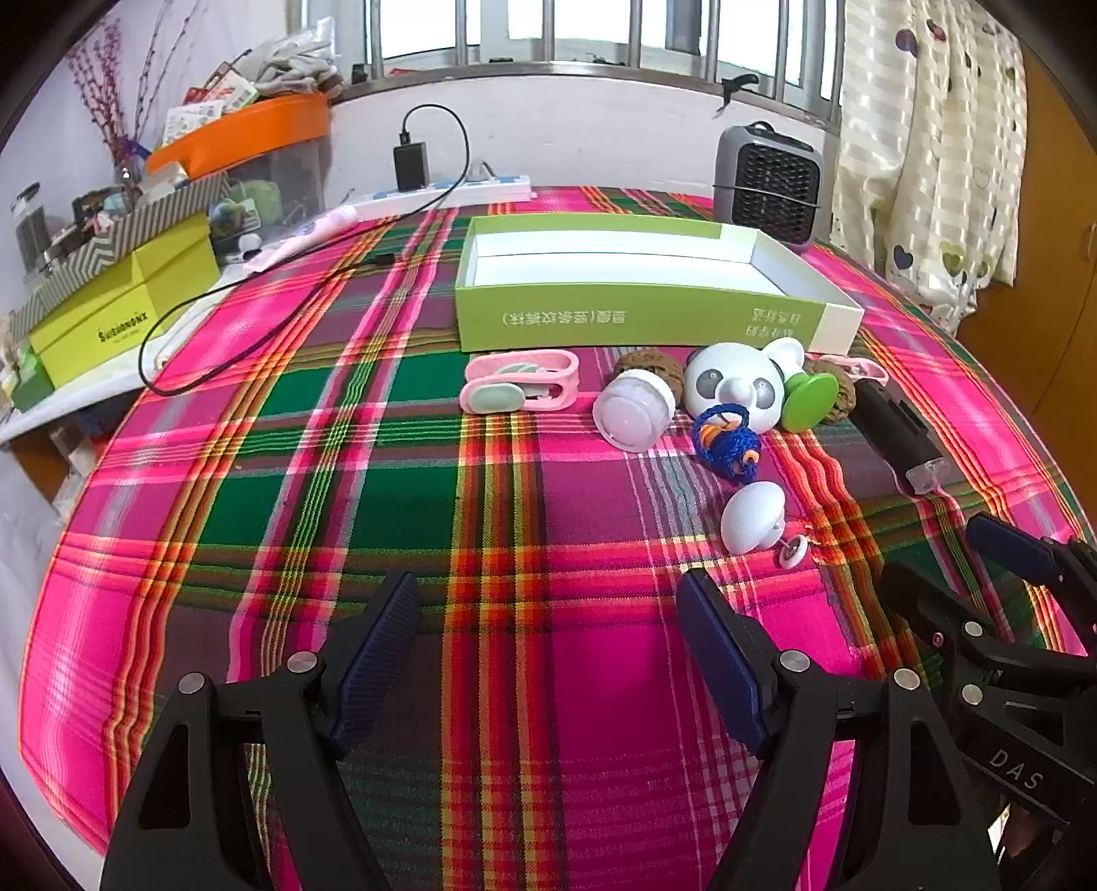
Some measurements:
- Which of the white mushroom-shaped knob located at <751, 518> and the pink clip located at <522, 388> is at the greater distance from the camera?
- The pink clip
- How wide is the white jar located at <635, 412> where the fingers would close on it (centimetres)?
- 2.7 cm
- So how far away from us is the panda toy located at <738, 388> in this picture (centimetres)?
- 15.5 cm
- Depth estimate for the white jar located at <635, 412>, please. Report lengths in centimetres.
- 14.5 cm
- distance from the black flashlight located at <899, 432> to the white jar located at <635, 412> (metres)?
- 0.133 m
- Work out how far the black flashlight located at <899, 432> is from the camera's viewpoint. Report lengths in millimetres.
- 147 mm
